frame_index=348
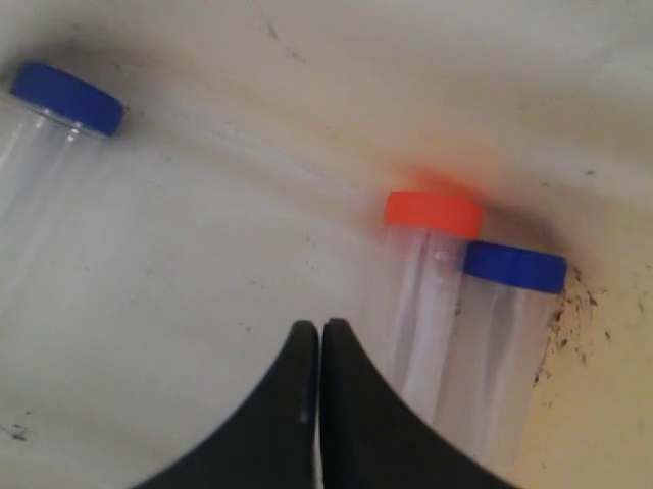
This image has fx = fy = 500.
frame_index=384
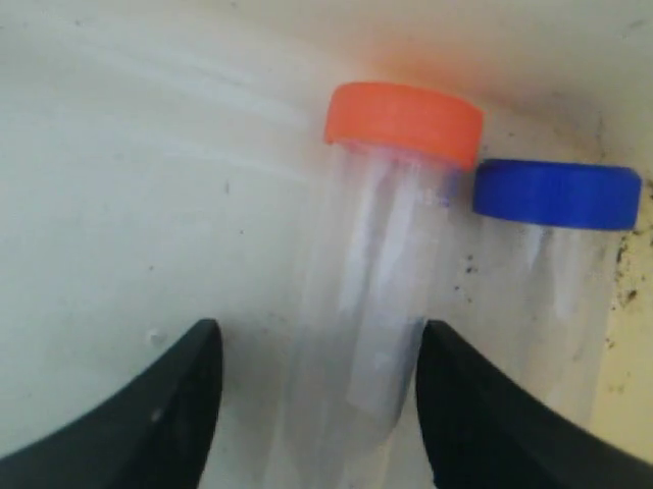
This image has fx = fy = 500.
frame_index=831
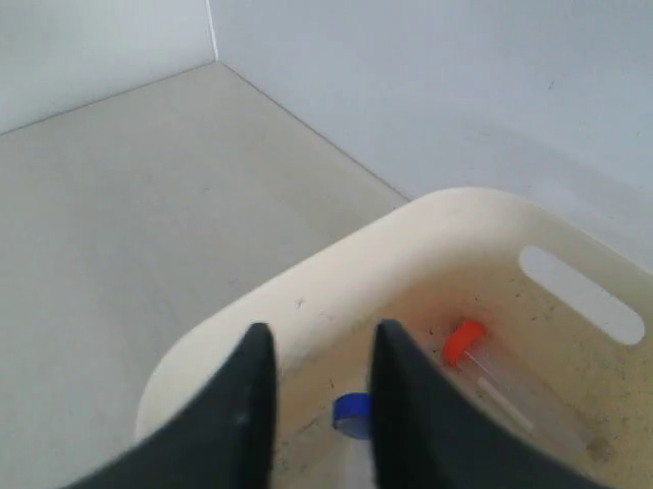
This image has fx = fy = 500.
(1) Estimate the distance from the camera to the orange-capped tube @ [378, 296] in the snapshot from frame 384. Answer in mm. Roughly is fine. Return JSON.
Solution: {"value_mm": 116}
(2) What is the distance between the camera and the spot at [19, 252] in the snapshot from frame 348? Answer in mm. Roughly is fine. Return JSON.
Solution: {"value_mm": 179}
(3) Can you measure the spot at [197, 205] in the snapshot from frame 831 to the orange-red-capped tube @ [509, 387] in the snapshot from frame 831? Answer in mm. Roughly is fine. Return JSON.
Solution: {"value_mm": 324}
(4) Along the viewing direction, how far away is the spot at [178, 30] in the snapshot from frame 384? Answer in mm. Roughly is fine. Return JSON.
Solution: {"value_mm": 110}
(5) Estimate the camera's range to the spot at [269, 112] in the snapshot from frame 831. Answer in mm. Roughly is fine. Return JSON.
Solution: {"value_mm": 628}
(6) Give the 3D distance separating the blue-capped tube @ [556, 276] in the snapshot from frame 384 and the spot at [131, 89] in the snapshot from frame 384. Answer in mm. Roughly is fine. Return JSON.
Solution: {"value_mm": 108}
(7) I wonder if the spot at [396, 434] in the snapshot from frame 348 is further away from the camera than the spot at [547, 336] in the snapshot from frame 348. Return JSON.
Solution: {"value": false}
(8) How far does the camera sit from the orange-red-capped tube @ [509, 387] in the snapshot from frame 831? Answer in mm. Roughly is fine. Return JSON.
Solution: {"value_mm": 355}
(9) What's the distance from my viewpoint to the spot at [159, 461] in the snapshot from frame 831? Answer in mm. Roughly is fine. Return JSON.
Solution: {"value_mm": 64}
